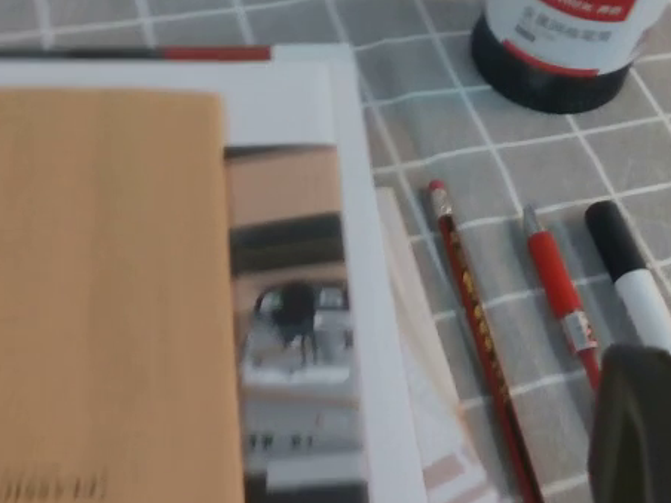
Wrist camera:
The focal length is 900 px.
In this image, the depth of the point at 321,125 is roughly 376 millimeters.
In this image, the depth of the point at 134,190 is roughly 335 millimeters.
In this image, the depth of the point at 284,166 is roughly 361 millimeters.
